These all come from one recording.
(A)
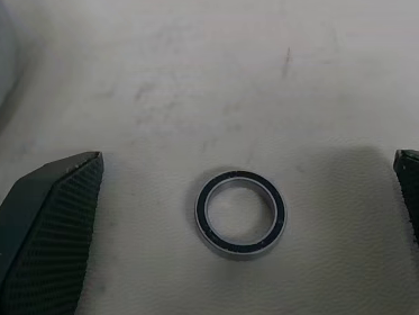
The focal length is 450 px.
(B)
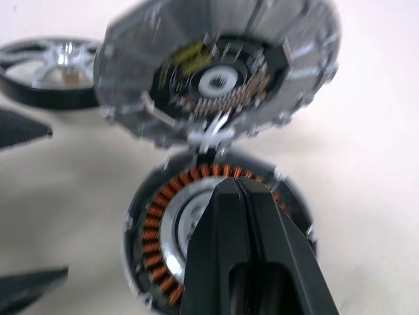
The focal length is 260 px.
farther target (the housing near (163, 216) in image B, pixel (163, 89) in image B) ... The housing near (163, 216) in image B
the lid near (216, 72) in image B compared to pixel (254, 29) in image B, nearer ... Pixel (254, 29) in image B
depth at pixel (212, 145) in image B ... 14.1 centimeters
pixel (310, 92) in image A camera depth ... 12.3 centimeters
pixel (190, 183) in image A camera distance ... 10.7 centimeters
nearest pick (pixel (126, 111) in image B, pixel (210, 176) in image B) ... Pixel (126, 111) in image B
